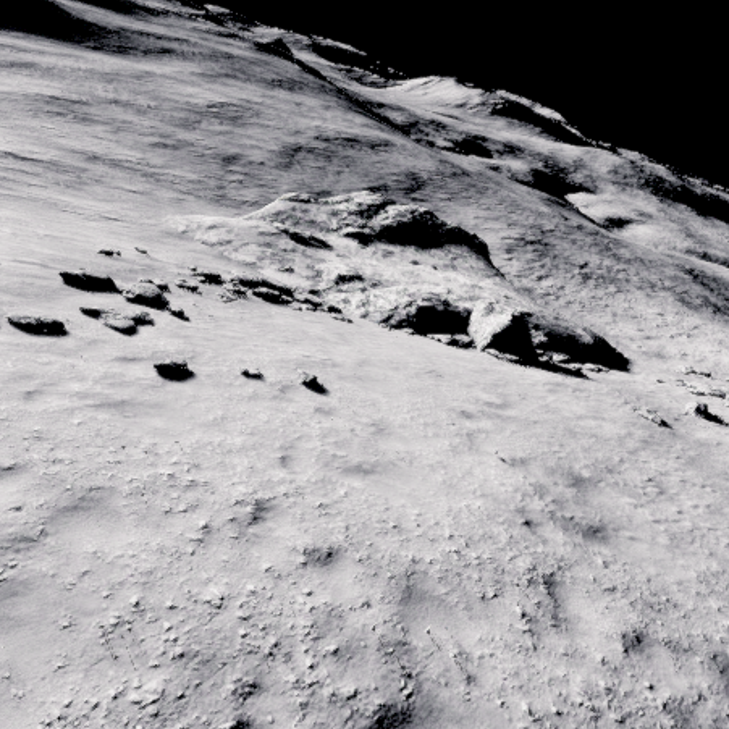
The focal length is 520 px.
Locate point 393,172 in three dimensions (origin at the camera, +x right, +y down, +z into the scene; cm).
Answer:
(433, -2965, 7738)

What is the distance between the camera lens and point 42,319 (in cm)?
1019

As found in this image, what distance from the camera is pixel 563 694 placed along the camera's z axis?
6221 mm

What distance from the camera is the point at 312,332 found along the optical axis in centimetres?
1662

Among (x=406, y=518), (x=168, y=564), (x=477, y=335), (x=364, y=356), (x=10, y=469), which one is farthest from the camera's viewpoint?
(x=477, y=335)

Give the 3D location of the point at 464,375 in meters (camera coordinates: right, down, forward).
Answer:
(3.00, 0.26, 16.37)

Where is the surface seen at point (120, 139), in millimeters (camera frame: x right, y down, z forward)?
(-25279, -23289, 49172)

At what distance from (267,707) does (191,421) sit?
4703 millimetres

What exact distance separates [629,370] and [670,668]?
25.9 meters

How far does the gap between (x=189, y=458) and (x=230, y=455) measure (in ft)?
2.15

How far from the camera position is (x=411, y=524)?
26.0ft

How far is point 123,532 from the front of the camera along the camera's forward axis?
590 cm

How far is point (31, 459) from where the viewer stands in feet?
21.1

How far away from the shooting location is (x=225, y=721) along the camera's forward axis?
4620mm

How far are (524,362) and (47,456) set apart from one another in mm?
18897

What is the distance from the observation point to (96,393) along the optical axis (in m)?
8.38

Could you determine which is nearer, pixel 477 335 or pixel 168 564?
pixel 168 564

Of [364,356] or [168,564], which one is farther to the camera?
[364,356]

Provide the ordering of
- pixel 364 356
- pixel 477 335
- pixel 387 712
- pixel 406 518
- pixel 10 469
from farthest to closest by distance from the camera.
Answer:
pixel 477 335, pixel 364 356, pixel 406 518, pixel 10 469, pixel 387 712

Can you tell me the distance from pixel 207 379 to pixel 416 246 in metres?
33.6

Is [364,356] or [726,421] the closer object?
[364,356]

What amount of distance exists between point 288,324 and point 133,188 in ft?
85.4

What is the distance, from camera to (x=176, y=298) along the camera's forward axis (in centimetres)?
1584
